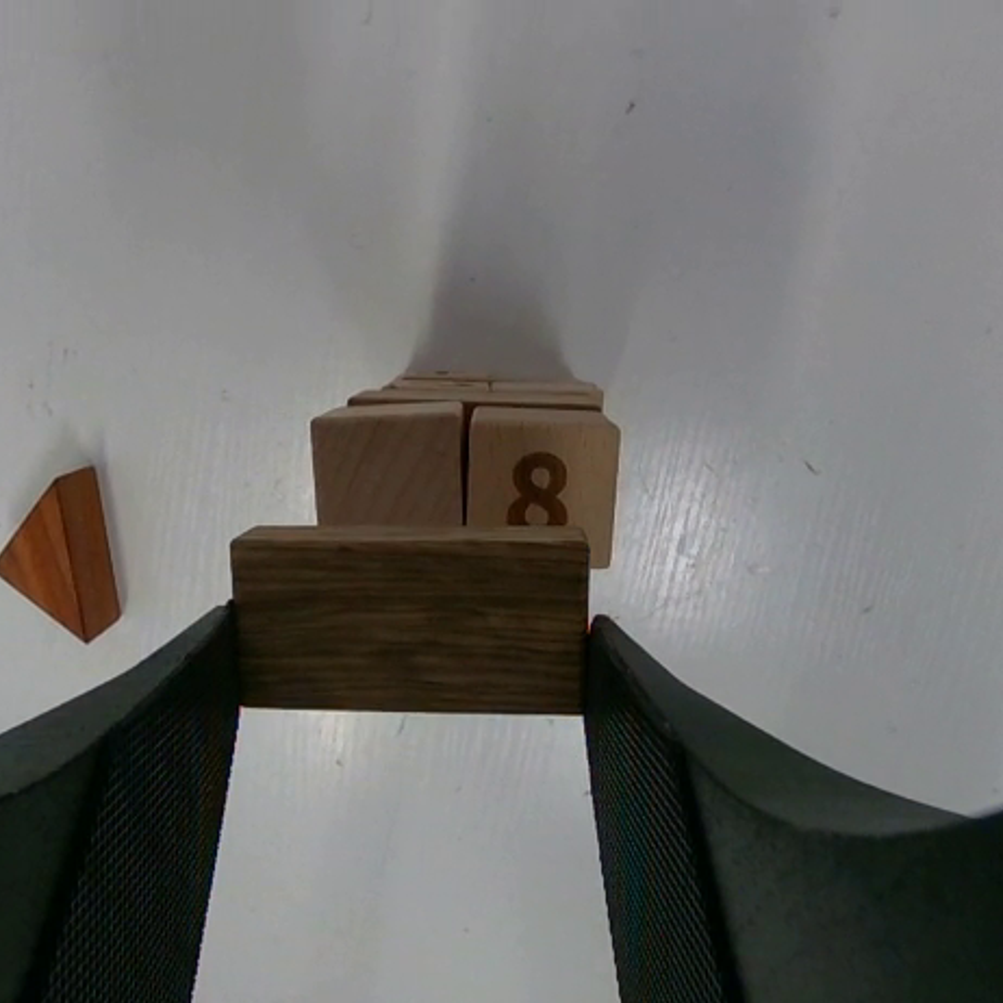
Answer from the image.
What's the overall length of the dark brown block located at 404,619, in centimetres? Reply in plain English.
I'd guess 5.8 centimeters.

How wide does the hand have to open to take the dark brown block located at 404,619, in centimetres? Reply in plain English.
Just about 3.1 centimeters.

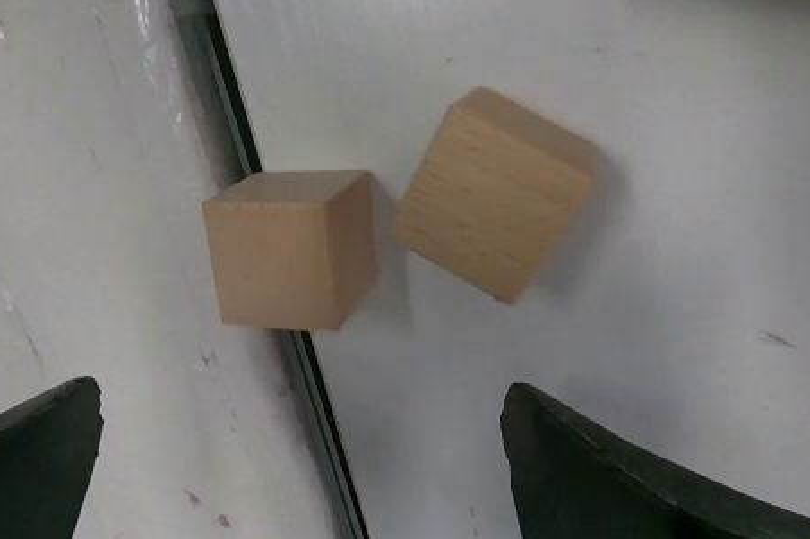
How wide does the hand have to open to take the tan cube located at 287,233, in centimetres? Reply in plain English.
Just about 4.0 centimeters.

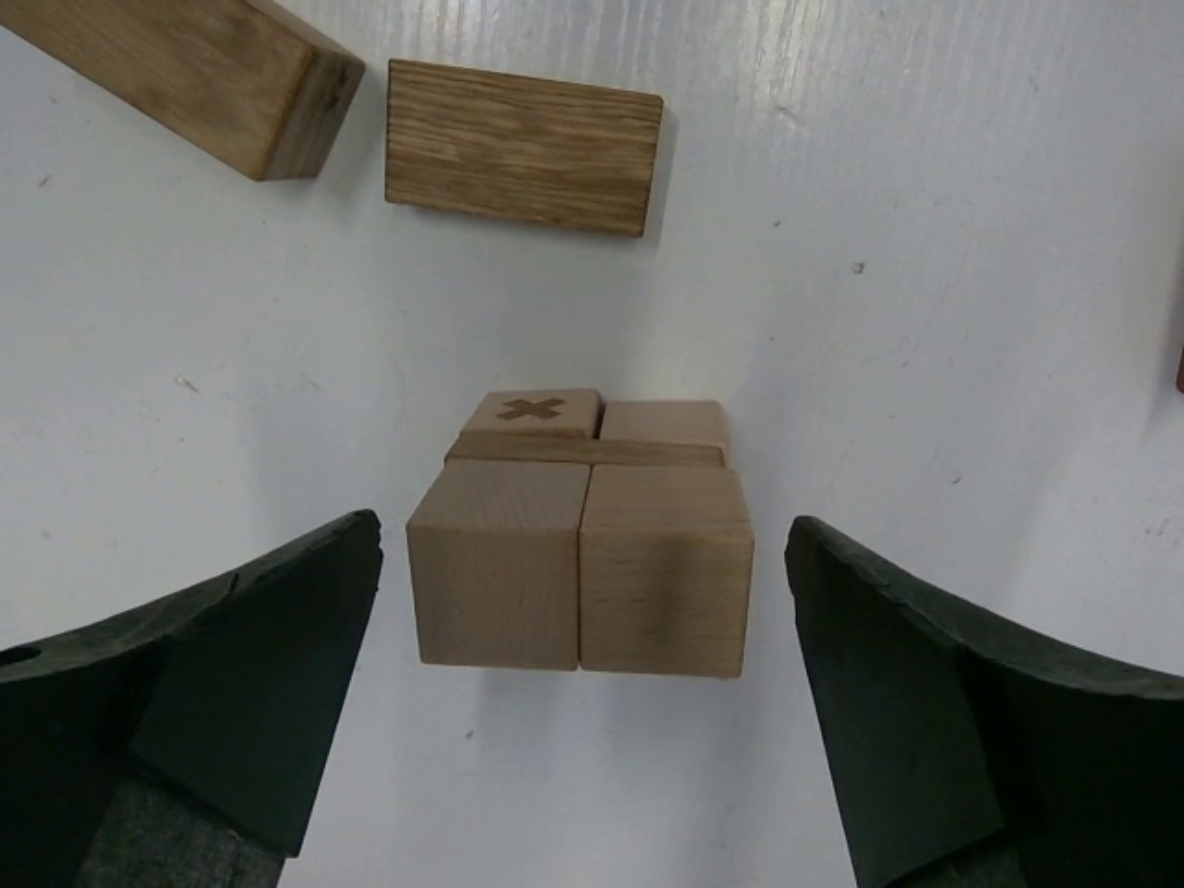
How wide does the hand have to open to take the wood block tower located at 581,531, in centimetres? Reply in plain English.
Just about 5.8 centimeters.

